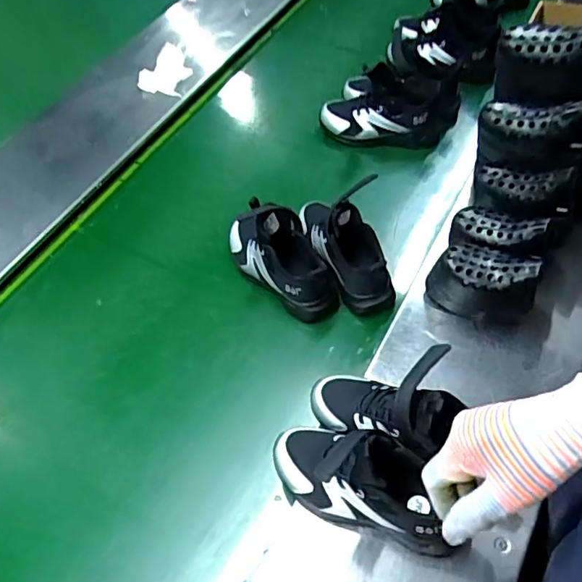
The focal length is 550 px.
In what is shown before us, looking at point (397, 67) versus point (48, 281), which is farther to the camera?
point (397, 67)

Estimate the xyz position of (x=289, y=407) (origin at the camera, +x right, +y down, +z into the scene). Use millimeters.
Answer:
(-1, 153, 704)

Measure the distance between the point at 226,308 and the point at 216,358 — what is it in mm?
83

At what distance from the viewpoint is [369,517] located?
0.542 metres

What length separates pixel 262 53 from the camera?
1.216 meters

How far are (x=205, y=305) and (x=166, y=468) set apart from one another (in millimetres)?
245

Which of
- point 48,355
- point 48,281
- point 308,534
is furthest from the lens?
point 48,281

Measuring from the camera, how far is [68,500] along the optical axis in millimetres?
632

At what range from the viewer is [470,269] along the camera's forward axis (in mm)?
672

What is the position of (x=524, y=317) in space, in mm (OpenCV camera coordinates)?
(299, 34, 697)

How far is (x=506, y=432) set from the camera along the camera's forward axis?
15.15 inches

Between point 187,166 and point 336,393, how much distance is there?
55.3cm

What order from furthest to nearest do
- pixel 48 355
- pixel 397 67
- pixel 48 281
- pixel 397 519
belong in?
pixel 397 67
pixel 48 281
pixel 48 355
pixel 397 519

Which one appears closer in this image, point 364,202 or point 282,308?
point 282,308

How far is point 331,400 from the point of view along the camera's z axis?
620 mm

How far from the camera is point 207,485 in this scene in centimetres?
64.8

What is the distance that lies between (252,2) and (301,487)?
1238 mm

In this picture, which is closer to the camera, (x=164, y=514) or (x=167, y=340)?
(x=164, y=514)

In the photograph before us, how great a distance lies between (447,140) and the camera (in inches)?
39.67

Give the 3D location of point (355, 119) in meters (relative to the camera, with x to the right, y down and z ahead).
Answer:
(0.114, -0.303, 0.988)

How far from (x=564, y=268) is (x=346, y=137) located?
1.457ft

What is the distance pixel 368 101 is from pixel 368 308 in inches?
16.46

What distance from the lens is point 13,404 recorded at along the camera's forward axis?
2.312 ft
